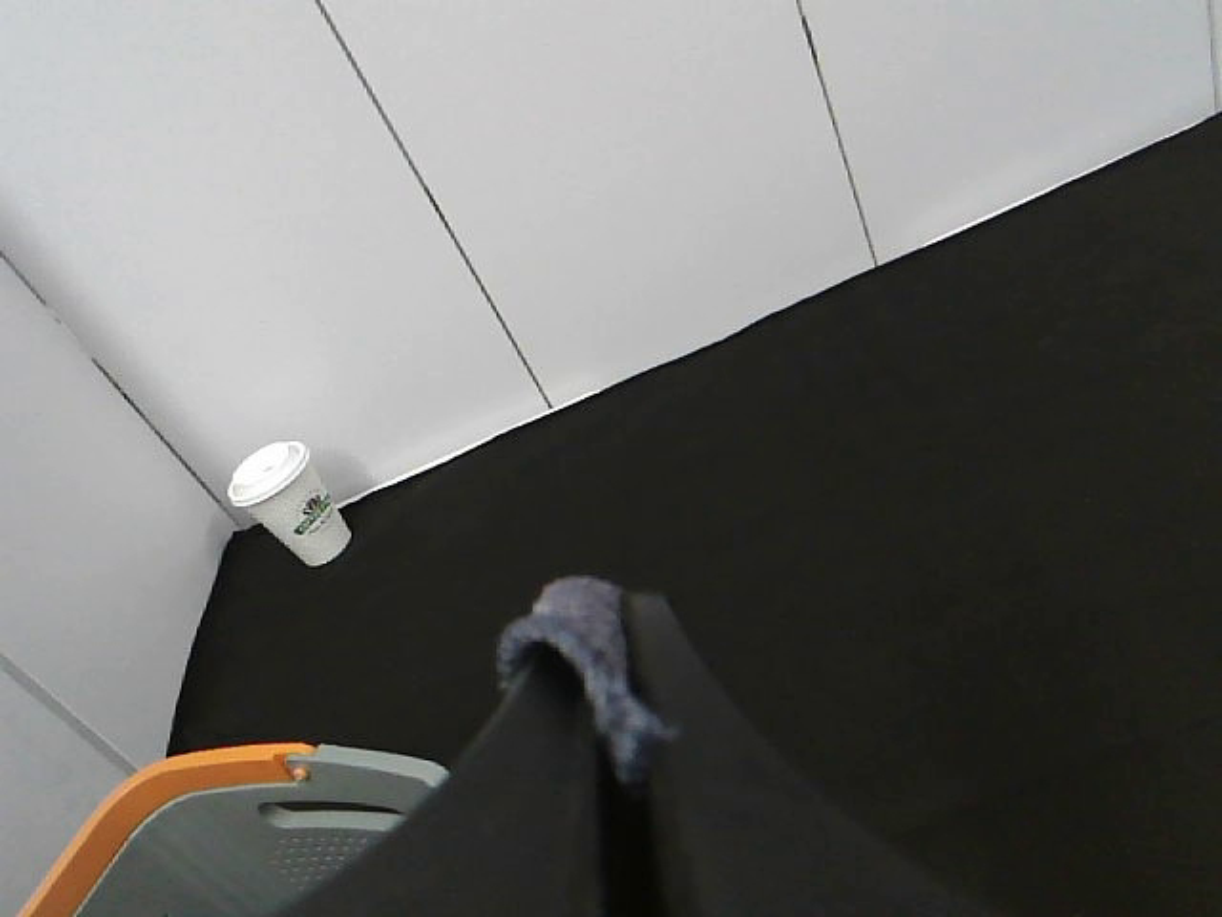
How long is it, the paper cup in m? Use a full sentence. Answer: A ruler laid along the paper cup would read about 0.138 metres.
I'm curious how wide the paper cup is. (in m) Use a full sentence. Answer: To grasp the paper cup, the gripper must open about 0.074 metres.
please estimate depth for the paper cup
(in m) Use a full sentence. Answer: The scene depth at the paper cup is 0.966 metres.
